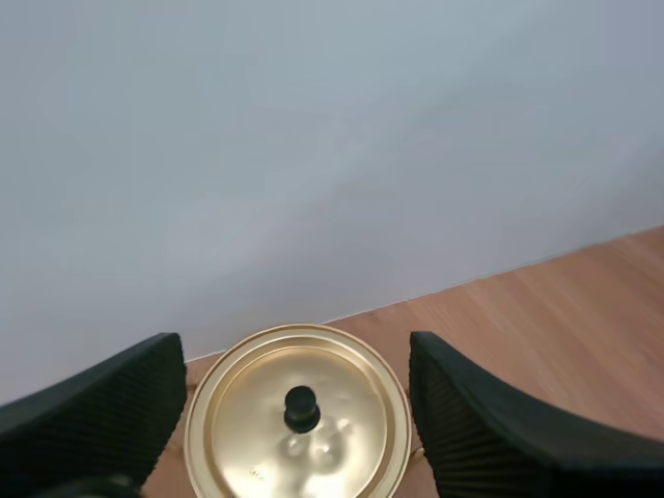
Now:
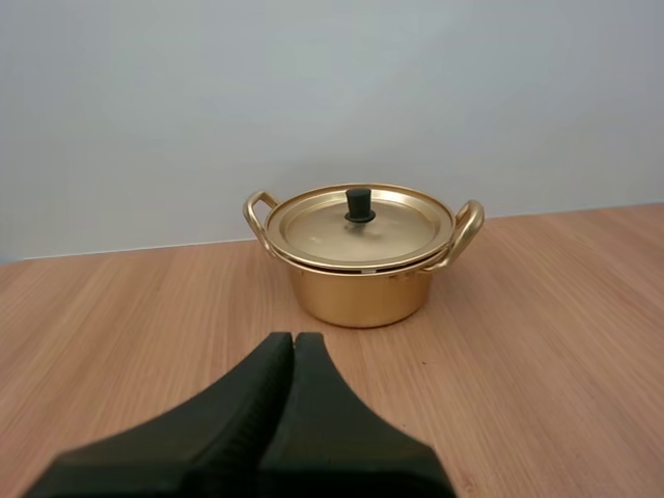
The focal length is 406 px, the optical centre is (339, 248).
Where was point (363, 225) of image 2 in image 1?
[308, 437]
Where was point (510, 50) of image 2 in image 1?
[453, 156]
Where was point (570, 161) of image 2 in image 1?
[496, 239]
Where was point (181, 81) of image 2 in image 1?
[16, 246]
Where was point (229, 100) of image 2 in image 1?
[101, 254]
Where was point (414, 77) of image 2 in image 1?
[345, 195]
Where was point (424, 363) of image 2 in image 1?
out of view
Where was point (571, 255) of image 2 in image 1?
[498, 357]
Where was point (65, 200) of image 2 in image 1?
out of view
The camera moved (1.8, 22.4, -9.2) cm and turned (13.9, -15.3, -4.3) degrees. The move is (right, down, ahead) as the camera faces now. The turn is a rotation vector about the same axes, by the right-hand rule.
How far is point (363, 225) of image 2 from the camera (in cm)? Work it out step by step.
Match in image 1: (308, 437)
Lens distortion: small
Corrected for the turn = (308, 437) rotated by (-13.9, 15.3, 4.3) degrees = (401, 580)
Shift in y = 580 - 225 = 355 px
Pixels from centre = 580 - 248 = 332 px
Depth = (focal length * move down - pixels from centre * move ahead) / shift = (406 * 22.4 - 332 * (-9.2)) / 355 = (9094.4 - (-3054.4)) / 355 = 12148.8 / 355 = 34.2 cm
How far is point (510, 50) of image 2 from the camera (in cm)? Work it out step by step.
Match in image 1: (453, 156)
Lens distortion: small
Corrected for the turn = (453, 156) rotated by (-13.9, 15.3, 4.3) degrees = (582, 266)
Shift in y = 266 - 50 = 216 px
Pixels from centre = 266 - 248 = 18 px
Depth = (focal length * move down - pixels from centre * move ahead) / shift = (406 * 22.4 - 18 * (-9.2)) / 216 = (9094.4 - (-165.6)) / 216 = 9260 / 216 = 42.9 cm
